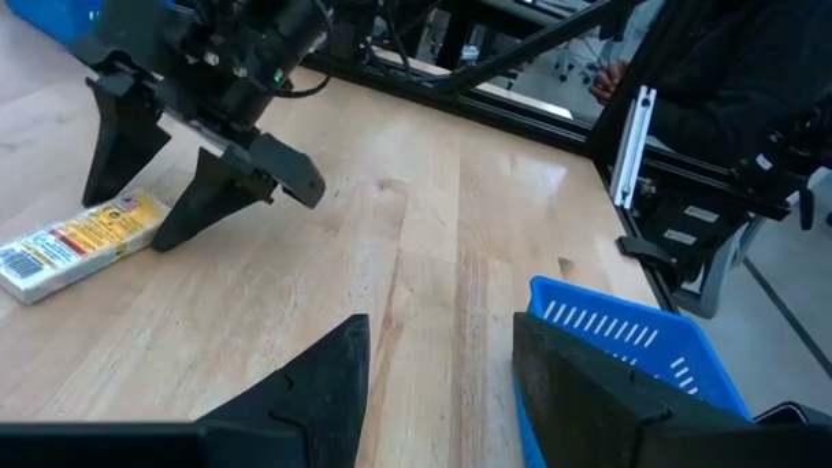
whats the distance to the blue slatted plastic basket seen at 650,337 from the gripper fingers
Roughly is fine. Answer in a sentence.
The distance from the fingertips to the blue slatted plastic basket seen at 650,337 is 223 mm.
